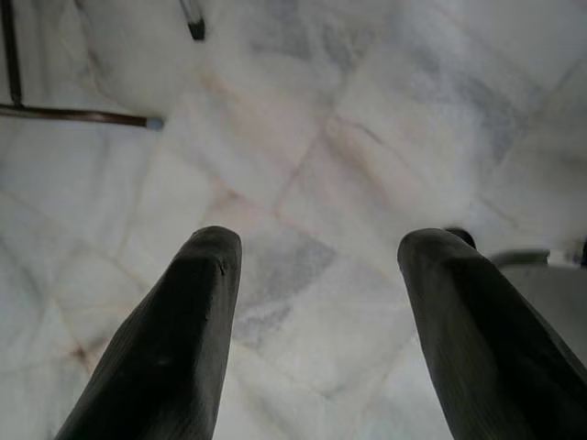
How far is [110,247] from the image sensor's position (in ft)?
2.604

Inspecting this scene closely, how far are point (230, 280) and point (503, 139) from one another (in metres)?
0.618

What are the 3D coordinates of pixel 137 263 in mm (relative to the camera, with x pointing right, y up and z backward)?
(-333, -90, -769)

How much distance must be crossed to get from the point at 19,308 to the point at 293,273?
2.197 ft

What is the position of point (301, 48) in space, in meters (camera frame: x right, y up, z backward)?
(0.005, 0.295, -0.639)

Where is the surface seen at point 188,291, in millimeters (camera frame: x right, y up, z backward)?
(-19, -12, -64)

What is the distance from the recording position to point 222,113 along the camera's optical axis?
0.682 meters

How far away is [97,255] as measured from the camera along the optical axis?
0.805 m

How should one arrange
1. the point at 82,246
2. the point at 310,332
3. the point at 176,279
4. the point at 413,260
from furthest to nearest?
1. the point at 82,246
2. the point at 310,332
3. the point at 413,260
4. the point at 176,279

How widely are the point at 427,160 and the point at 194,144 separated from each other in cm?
41.8

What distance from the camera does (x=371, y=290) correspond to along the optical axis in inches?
25.13

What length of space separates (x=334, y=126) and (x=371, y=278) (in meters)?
0.265

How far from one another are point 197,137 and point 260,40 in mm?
208

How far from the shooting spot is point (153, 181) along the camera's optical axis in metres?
0.741

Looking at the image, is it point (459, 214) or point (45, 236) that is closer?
point (459, 214)

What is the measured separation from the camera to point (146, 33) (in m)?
0.750

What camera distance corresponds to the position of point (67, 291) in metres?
0.828

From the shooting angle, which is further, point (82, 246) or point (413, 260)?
point (82, 246)

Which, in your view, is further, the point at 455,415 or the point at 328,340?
the point at 328,340

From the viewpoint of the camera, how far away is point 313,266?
2.158 ft

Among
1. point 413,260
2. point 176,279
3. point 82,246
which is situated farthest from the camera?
point 82,246

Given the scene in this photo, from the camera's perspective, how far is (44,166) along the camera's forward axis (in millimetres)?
843

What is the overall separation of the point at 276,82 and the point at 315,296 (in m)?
0.383
